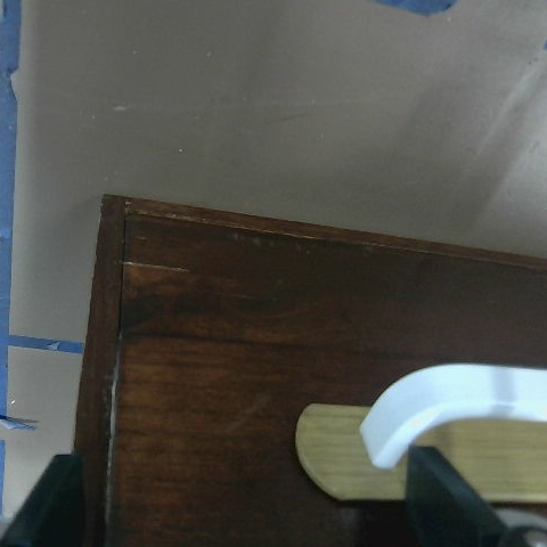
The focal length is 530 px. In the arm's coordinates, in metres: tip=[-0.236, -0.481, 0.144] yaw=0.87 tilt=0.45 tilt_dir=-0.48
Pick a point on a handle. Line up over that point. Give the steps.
Handle: pixel (459, 399)
Spot straight below the gripper: (222, 374)
Error right in the picture ≈ 0.071 m
Error up in the picture ≈ 0.010 m, after correcting for the viewing angle (in raw pixels, the point is below the landing spot)
Picture right, in the arm's axes = (cos(yaw), sin(yaw)) = (cos(0.87), sin(0.87)) = (0.645, 0.764)
Picture up, in the arm's axes = (-sin(yaw), cos(yaw)) = (-0.764, 0.645)
Move = error right × picture right + error up × picture up = 0.071 × (0.645, 0.764) + 0.010 × (-0.764, 0.645) = (0.038, 0.061) m
Target = tip + move = (-0.236, -0.481) + (0.038, 0.061) = (-0.198, -0.420) m
Length of the move = √(0.038² + 0.061²) = 0.072 m
Lined up before moving (within 0.02 m)? 0.072 ≥ 0.02, so no
